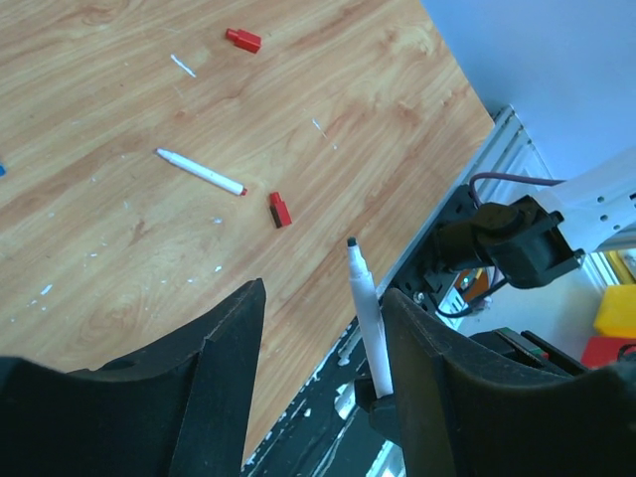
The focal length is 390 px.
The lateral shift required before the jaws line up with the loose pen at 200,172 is 4.4in to the left.
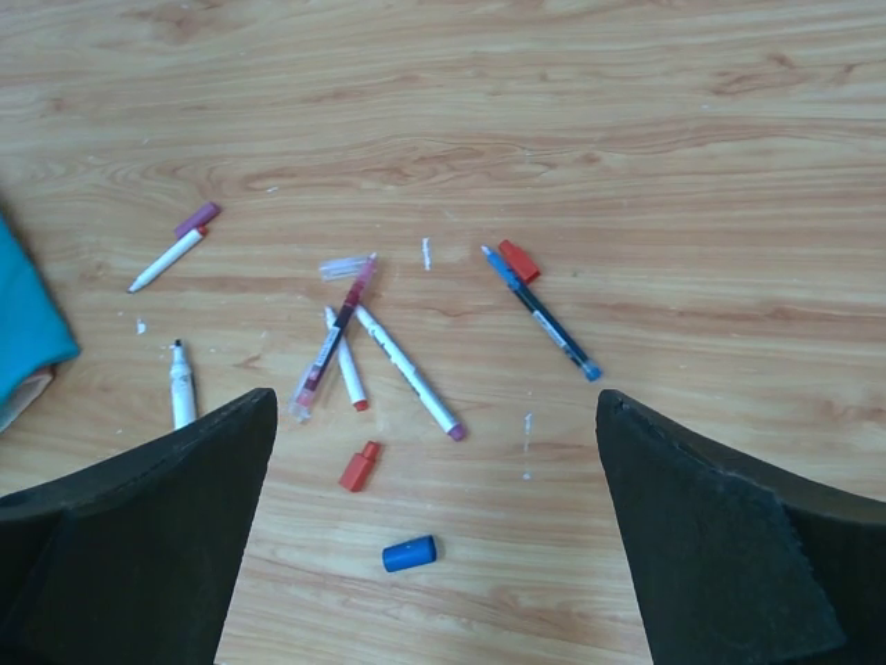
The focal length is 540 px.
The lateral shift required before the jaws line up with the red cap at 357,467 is 1.8in to the left.
